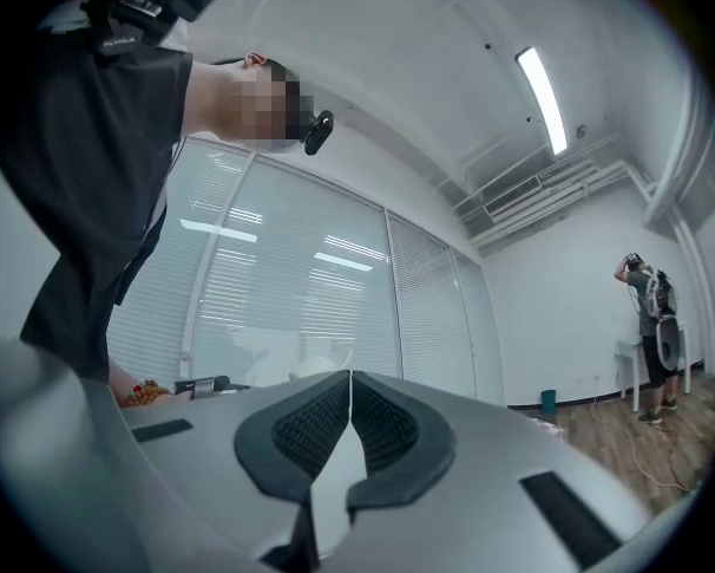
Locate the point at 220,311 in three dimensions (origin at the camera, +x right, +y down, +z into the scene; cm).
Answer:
(-54.1, 9.7, 59.6)

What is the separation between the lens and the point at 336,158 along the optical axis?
131.2 centimetres

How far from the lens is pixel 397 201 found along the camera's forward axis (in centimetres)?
159.8

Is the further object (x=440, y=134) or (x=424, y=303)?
(x=440, y=134)

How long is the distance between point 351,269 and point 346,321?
310 mm

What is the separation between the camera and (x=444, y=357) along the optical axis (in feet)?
4.20

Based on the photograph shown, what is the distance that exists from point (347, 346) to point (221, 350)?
563 mm

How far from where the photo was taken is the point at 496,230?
221.0cm

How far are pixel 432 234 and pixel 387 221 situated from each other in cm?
68.4

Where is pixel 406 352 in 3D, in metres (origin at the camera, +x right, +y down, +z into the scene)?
(0.312, 0.421, 1.073)

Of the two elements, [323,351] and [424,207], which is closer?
[323,351]

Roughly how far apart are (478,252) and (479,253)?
41 millimetres

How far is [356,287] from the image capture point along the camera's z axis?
1020 millimetres

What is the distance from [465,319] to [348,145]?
2.12m

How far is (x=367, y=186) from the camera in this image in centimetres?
140.3

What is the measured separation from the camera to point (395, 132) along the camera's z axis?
1.72 m

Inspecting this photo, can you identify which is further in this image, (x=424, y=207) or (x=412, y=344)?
(x=424, y=207)

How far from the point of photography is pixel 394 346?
103.5 cm

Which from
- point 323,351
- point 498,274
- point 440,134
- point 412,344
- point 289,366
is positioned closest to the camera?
point 289,366

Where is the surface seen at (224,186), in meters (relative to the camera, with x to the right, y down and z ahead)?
(-0.702, -0.533, 0.739)

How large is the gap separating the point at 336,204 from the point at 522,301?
2.79m

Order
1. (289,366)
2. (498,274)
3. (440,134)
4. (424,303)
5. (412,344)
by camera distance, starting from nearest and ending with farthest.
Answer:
(289,366) < (412,344) < (424,303) < (440,134) < (498,274)

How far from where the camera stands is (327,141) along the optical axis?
4.432ft
